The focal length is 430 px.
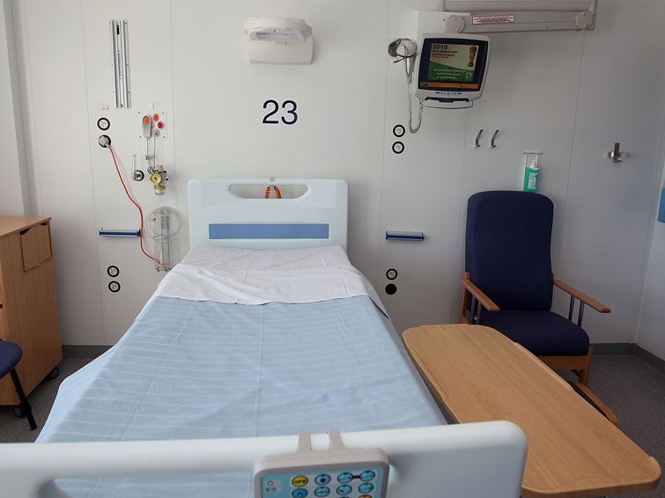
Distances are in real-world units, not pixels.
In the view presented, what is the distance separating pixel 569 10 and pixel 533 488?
2.55 m

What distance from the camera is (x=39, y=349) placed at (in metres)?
2.42

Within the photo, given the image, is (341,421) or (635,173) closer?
(341,421)

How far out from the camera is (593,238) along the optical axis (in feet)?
9.79

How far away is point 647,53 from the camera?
9.11ft

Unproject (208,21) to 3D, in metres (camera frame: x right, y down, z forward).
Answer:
(-0.73, -1.33, 2.46)

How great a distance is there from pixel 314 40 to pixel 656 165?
2364mm

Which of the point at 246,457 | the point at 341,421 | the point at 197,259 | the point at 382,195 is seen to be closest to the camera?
the point at 246,457

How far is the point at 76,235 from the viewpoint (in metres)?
2.67

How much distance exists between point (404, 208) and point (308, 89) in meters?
0.96

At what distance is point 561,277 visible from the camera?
302 centimetres

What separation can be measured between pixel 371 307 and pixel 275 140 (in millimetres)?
1359

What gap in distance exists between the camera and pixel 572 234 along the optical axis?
296 centimetres

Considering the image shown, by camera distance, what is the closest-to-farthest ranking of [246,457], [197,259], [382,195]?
[246,457] < [197,259] < [382,195]

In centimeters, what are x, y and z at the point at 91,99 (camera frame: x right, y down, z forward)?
(-145, -90, 250)

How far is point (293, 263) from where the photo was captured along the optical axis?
7.57 feet

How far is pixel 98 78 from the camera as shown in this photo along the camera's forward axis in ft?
8.12

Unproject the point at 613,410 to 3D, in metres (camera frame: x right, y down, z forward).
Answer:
(1.56, 0.89, 2.54)

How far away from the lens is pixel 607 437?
1.17 metres

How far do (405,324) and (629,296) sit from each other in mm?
1559

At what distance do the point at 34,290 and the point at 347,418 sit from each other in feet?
7.00

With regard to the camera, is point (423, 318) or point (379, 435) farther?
point (423, 318)
